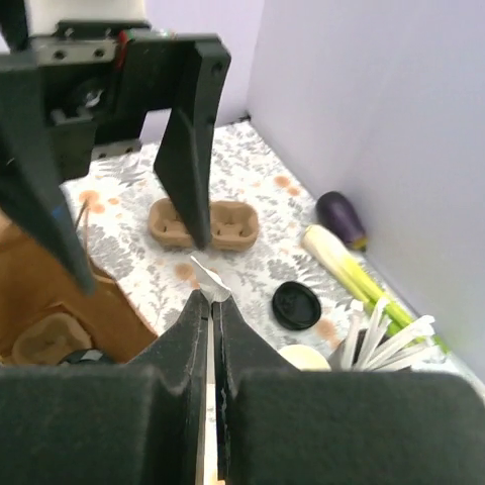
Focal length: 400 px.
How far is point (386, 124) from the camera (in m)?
0.730
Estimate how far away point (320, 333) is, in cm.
73.3
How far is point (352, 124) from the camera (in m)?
0.801
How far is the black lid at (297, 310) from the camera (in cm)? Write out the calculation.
True span ≈ 9.3 cm
Opposite edges: (284, 283), (306, 328)
Apparent span = √((306 − 284)² + (328 − 283)²) = 50 px
Distance from the camera = focal length × true span ÷ apparent span = 400 × 9.3 ÷ 50 = 74.4 cm
